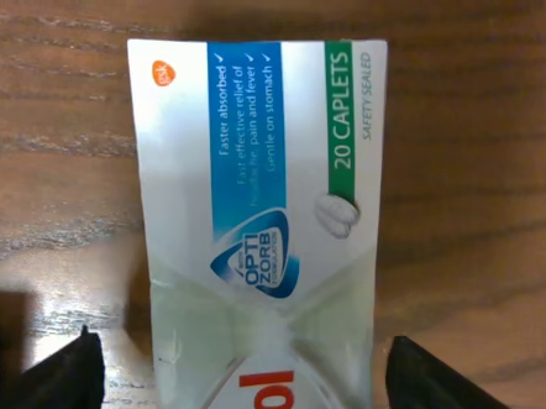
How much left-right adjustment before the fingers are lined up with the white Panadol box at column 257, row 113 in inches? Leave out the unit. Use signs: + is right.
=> 0.1
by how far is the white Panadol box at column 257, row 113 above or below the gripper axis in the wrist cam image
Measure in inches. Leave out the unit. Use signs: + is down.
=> -2.3
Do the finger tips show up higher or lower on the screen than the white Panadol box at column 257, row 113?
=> lower
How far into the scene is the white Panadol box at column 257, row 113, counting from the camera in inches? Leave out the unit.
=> 2.8
